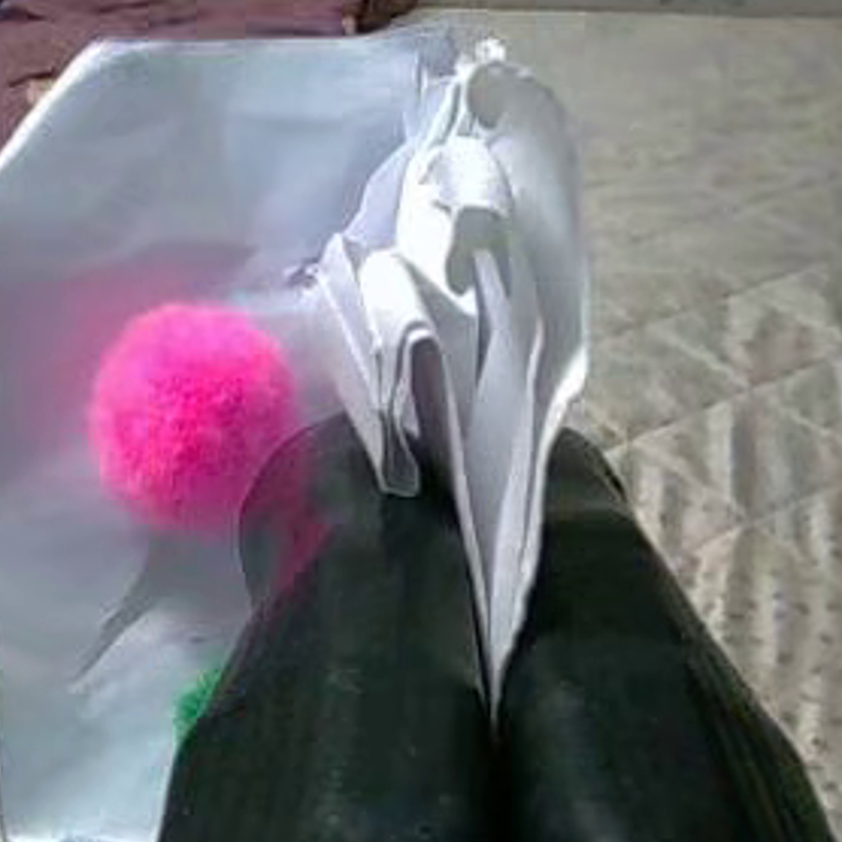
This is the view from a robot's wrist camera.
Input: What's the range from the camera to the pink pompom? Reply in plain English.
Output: The pink pompom has a depth from the camera of 10.9 cm.
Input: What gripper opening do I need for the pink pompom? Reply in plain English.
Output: The physical width of the pink pompom comes out to 1.8 cm.
